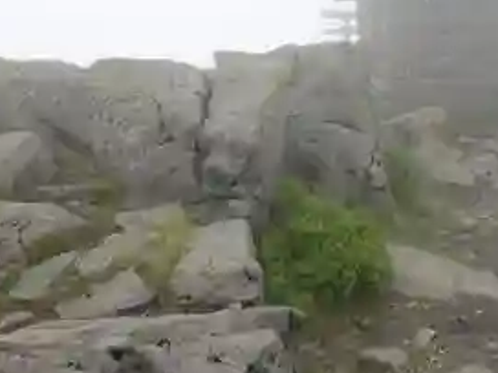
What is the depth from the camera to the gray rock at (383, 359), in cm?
584.0
